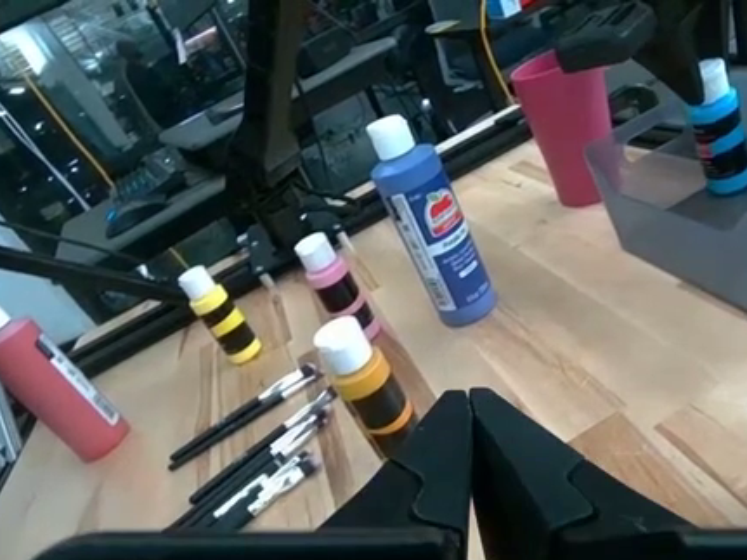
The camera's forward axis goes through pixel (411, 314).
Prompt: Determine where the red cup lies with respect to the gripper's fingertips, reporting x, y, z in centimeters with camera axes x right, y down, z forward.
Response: 10.7, -20.2, 36.4

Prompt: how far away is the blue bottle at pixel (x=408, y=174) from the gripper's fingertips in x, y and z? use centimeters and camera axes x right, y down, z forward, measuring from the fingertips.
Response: -2.1, -11.5, 27.5

